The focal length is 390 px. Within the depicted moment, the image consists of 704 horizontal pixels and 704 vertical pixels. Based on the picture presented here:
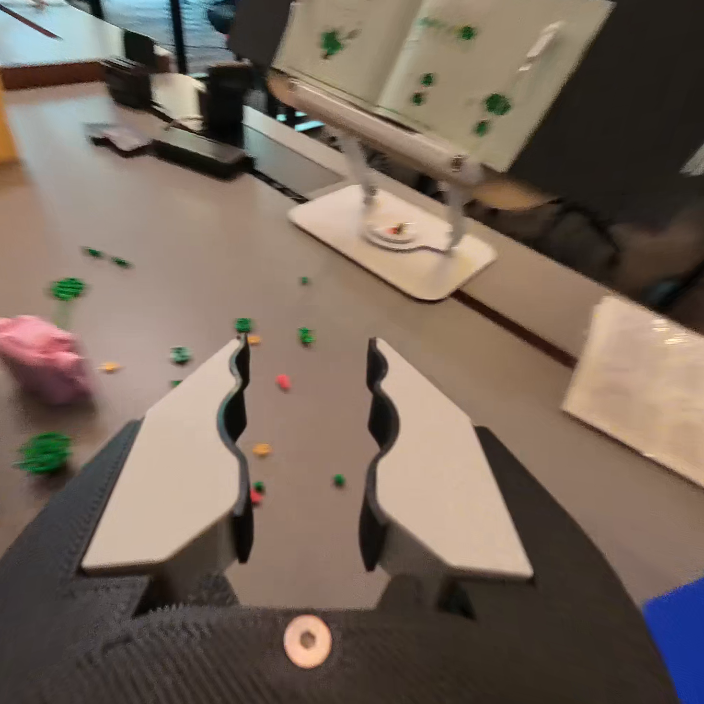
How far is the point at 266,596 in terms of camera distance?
8.12 inches

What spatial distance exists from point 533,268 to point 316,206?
0.931ft

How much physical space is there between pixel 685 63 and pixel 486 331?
0.219 meters

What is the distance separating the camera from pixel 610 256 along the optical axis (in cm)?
208.1

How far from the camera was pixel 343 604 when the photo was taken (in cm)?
21.3

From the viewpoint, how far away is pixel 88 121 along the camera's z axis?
1.904 feet

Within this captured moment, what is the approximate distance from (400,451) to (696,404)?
1.408 ft

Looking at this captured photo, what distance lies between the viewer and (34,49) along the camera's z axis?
0.684 meters

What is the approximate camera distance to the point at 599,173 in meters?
0.282

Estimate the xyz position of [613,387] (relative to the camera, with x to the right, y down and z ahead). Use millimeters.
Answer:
(235, 34, 383)

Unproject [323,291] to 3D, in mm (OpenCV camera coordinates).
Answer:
(-33, -62, 405)

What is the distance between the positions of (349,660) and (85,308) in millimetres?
375

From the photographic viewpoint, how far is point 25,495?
211 mm

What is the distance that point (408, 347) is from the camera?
0.372 meters

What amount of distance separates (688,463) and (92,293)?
52.9 cm

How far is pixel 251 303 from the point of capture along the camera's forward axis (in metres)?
0.372

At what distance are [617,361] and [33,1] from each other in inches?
57.32

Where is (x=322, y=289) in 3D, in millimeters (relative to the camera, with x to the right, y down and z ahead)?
(-35, -64, 406)
